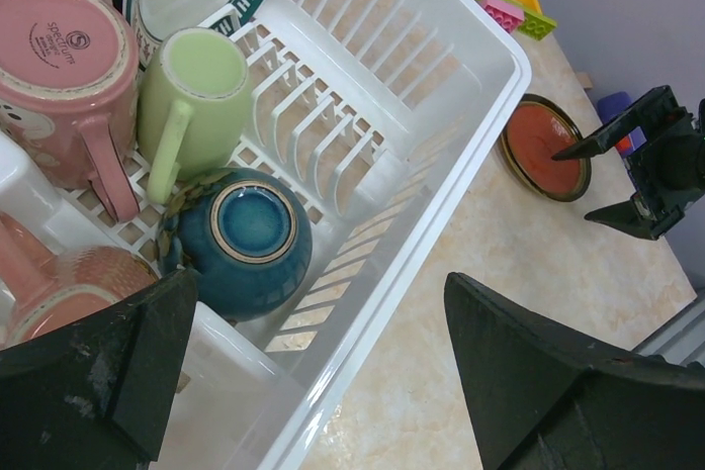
To slip past the light green mug without contact, should the gripper travel along the left or right part of the frame?
[A] left
[B] right
-> B
From the camera's view, if a tape measure were pulled out from the gripper to reach the light green mug, which way would it extend, right or left?
[A] left
[B] right
-> A
Laying a cloth over one half of the frame, right or left, which half leaves the blue bowl at pixel (236, 235) uncovered?
[A] right
[B] left
-> A
